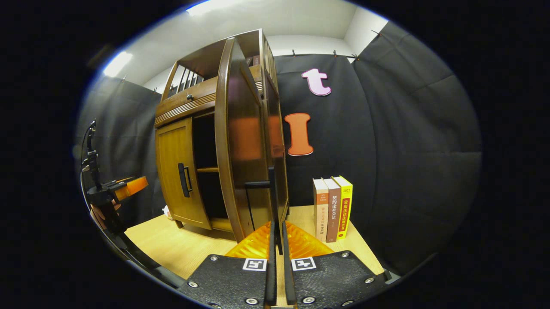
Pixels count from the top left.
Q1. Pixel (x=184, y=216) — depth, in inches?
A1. ~14.3 in

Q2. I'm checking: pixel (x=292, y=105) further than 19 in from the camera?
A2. Yes

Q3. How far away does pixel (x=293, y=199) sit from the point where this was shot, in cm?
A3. ~70.0 cm

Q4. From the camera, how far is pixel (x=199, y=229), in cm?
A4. ~41.9 cm

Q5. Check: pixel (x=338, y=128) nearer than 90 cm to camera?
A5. Yes

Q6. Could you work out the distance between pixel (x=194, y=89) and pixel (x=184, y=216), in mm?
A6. ~484 mm

